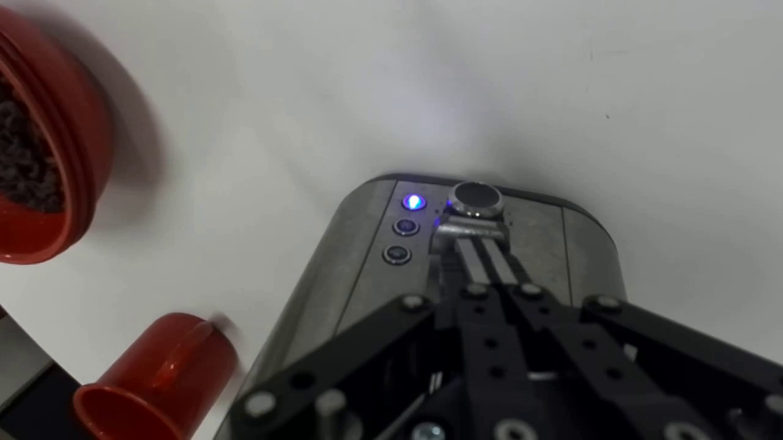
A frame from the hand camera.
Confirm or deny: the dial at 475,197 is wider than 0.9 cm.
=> yes
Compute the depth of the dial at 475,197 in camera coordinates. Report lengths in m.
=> around 0.184 m
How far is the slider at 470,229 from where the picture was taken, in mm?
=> around 174 mm
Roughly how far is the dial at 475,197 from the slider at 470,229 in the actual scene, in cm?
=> around 1.7 cm
